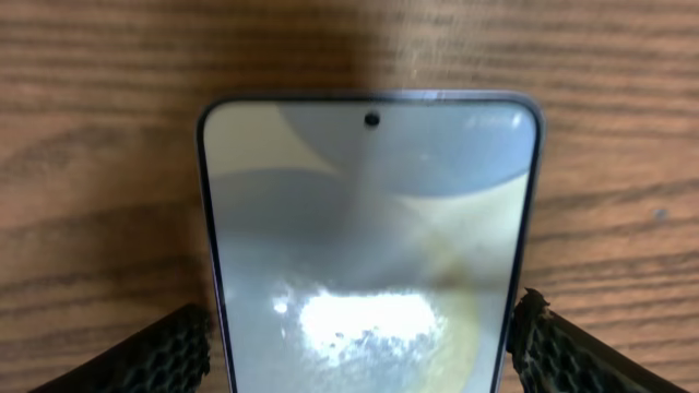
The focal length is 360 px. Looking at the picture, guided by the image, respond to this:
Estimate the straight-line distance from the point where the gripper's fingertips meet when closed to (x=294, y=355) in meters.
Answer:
0.017

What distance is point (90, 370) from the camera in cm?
6.3

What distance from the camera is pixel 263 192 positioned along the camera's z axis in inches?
3.24

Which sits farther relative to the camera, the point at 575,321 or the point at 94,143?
the point at 575,321

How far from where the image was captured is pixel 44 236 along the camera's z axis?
0.289 feet

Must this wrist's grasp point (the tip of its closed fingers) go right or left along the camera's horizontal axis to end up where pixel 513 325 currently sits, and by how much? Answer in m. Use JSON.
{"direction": "right", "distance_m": 0.044}

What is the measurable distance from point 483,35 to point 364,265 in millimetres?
59

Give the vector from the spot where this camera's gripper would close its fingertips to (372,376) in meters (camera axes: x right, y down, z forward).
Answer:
(0.007, 0.017, 0.004)

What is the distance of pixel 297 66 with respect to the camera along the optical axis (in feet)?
0.254

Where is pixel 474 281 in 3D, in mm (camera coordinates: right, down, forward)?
(32, 22, 91)

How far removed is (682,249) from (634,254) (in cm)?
1.3

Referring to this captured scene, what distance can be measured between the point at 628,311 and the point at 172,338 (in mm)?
124

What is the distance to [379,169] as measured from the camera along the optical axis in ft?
0.266

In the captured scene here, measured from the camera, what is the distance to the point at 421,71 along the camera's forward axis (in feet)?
0.258

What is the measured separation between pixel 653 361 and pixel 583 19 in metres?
0.106

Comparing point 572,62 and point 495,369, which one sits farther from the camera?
point 495,369

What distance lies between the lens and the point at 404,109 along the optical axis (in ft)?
0.256

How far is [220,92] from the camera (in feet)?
0.258

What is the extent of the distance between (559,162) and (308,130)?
62 millimetres

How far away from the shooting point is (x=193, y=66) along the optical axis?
7.7 cm

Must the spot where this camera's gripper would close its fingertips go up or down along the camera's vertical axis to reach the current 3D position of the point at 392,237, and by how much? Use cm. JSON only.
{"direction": "up", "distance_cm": 2.4}

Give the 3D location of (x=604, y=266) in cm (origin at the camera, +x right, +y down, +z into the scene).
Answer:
(7.1, 1.9, 9.8)

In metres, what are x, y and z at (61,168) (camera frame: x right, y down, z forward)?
(-0.068, -0.007, 0.083)

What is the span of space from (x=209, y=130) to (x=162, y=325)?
0.045m

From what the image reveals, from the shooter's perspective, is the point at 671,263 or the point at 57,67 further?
the point at 671,263
